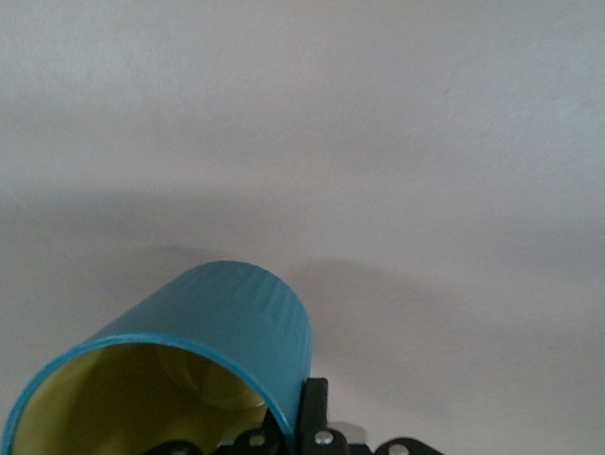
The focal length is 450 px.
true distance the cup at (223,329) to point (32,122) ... 9.1 inches.
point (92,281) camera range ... 12.0 inches.
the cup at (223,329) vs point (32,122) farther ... Point (32,122).
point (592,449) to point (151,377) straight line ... 11.2 inches.
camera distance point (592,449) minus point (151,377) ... 2.8 inches.
